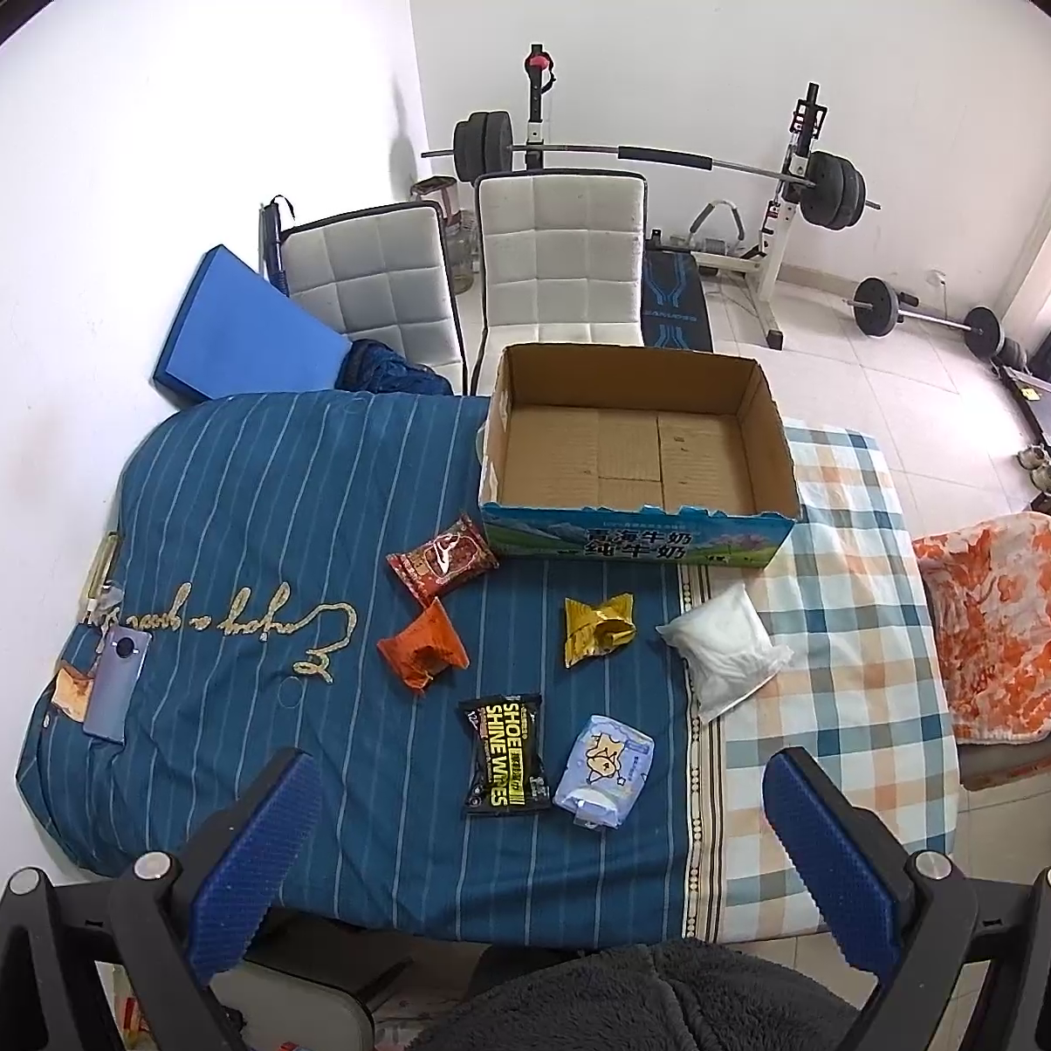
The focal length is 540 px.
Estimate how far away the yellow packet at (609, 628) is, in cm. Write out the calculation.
True size ~ 6.9 cm
Edges: (566, 632), (634, 626)
Size in the image = sqrt((634 - 566)**2 + (632 - 626)**2) = 68 px
Distance = focal length * true size / size in the image = 540 * 6.9 / 68 = 54.8 cm
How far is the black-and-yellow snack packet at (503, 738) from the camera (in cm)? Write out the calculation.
True size ~ 11.6 cm
Edges: (501, 695), (508, 814)
Size in the image = sqrt((508 - 501)**2 + (814 - 695)**2) = 119 px
Distance = focal length * true size / size in the image = 540 * 11.6 / 119 = 52.6 cm
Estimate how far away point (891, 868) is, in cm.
6.6
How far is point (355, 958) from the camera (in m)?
0.95
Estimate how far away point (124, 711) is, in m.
0.49
